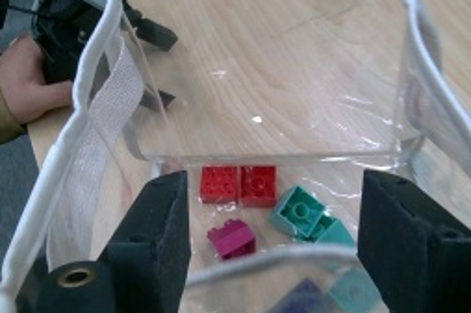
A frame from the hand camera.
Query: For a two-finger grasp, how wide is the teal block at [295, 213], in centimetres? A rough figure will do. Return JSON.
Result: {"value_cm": 4}
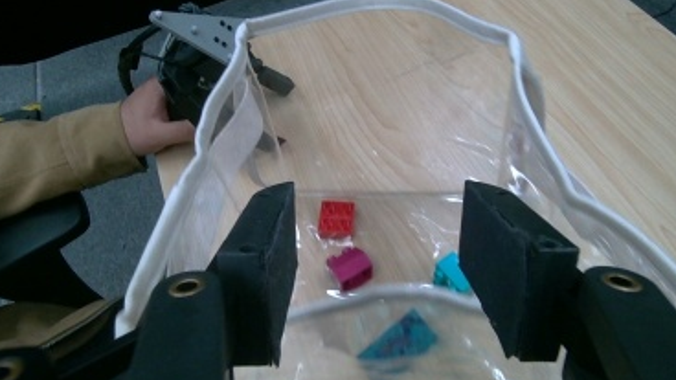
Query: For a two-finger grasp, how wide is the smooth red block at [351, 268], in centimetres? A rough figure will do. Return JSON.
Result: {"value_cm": 3}
